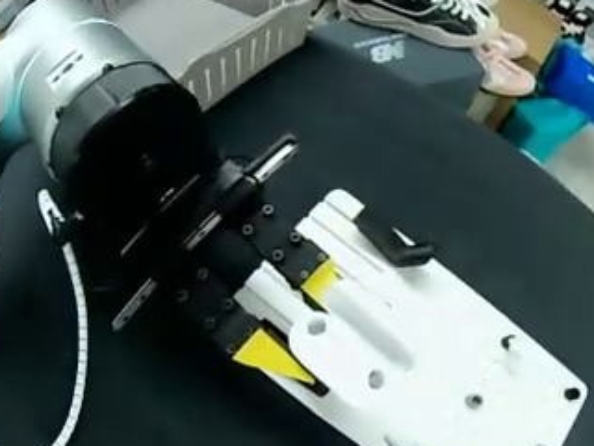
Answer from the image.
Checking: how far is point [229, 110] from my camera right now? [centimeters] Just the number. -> 40
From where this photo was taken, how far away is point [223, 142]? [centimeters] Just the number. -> 38
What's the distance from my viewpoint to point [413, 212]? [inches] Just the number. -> 14
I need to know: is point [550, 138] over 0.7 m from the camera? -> yes
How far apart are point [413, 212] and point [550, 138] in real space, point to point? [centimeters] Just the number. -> 104
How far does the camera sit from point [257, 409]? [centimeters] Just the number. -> 27
